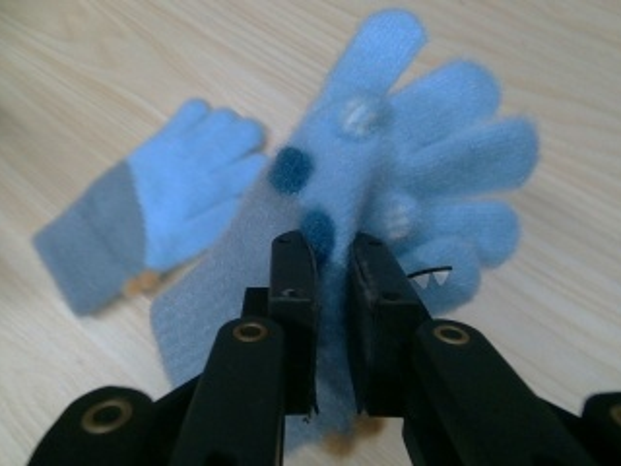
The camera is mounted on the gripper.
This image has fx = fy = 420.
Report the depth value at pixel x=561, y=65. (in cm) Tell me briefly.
25 cm or so.
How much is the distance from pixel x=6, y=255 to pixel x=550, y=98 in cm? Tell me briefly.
approx 32 cm
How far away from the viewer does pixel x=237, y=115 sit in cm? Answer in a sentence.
It's 24 cm away.
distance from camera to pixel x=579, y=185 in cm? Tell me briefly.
Looks like 23 cm.
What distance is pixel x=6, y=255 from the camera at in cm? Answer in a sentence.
Pixel x=6, y=255 sits about 23 cm away.
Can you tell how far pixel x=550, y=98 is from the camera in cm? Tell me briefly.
24 cm, roughly.
